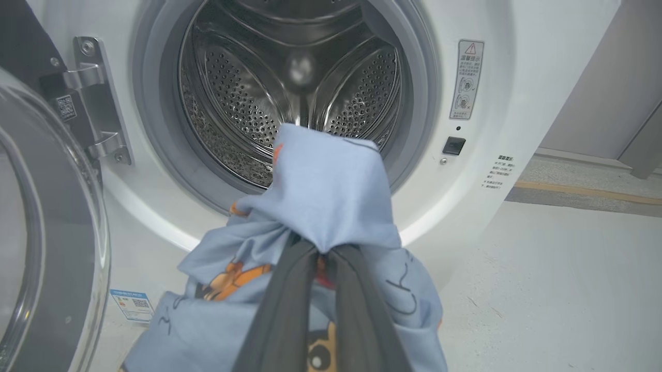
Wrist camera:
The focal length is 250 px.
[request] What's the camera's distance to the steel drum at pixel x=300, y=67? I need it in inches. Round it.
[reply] 22
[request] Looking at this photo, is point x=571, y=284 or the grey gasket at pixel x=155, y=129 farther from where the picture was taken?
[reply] point x=571, y=284
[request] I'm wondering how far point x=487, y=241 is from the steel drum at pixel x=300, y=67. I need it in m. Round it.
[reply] 0.87
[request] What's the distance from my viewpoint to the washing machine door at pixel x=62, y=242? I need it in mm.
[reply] 206
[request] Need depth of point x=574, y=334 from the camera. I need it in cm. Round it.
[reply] 64
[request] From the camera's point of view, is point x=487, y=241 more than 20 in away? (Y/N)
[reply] Y
